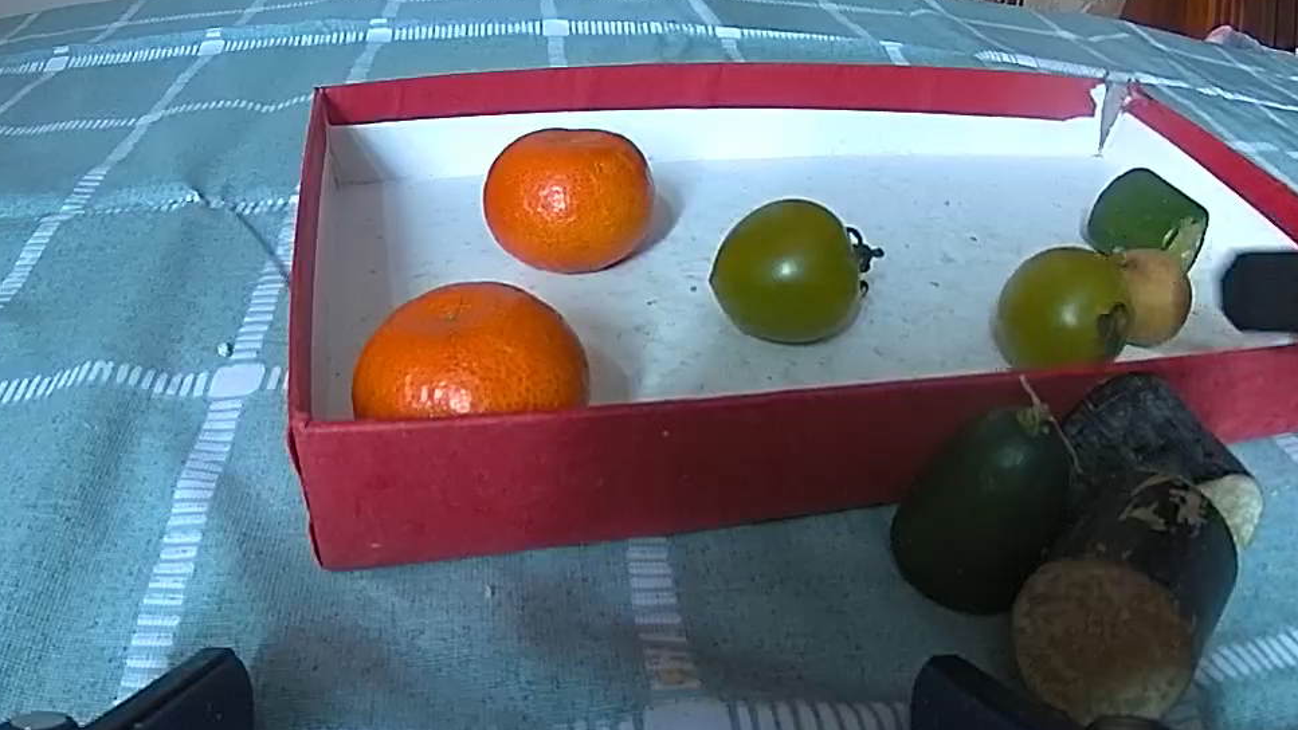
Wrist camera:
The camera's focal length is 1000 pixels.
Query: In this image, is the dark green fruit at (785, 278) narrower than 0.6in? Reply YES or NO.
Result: NO
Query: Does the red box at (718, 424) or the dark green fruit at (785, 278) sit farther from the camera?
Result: Of the red box at (718, 424) and the dark green fruit at (785, 278), the one with the larger depth is the dark green fruit.
